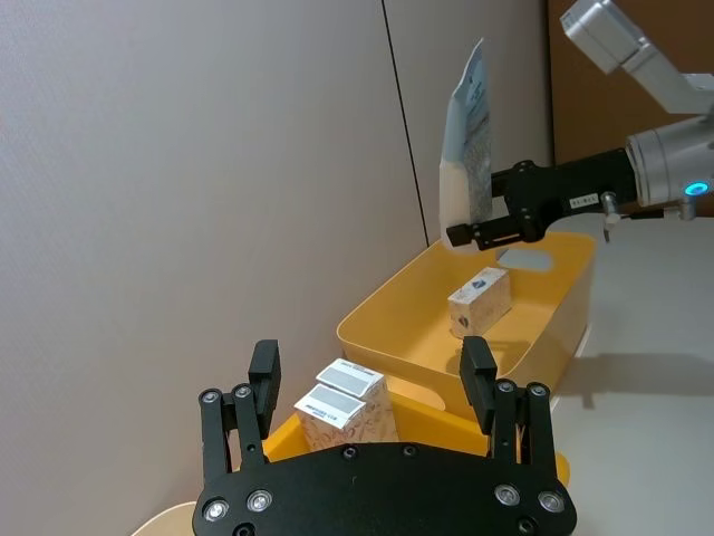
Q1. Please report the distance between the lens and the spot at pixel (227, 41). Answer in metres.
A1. Depth: 0.357 m.

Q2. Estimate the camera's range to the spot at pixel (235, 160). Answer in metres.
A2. The depth is 0.378 m.

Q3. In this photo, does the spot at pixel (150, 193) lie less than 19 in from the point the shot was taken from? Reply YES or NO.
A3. YES.

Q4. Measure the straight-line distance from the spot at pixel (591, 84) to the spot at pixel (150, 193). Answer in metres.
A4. I get 0.806 m.

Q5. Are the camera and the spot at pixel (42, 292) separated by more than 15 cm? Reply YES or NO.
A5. YES.

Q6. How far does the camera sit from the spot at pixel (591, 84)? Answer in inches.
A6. Looks like 31.5 in.

